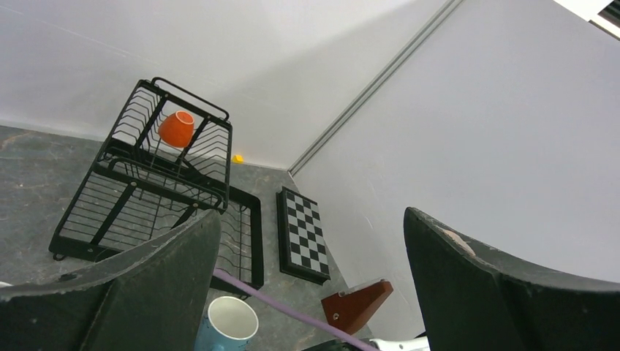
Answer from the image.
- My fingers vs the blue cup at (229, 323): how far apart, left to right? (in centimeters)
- Left by 13.5 cm
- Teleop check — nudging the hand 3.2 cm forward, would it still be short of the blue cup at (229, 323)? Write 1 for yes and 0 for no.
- 1
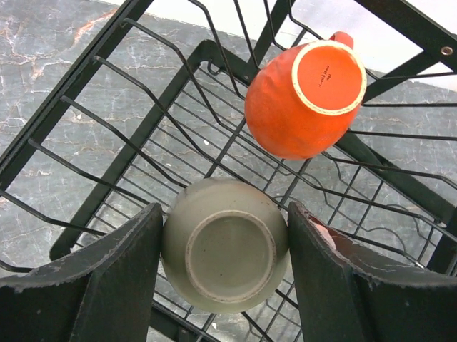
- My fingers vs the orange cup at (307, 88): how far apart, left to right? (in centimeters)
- Right by 3.9 cm
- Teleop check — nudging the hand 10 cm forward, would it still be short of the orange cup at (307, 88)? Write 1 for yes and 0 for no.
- 0
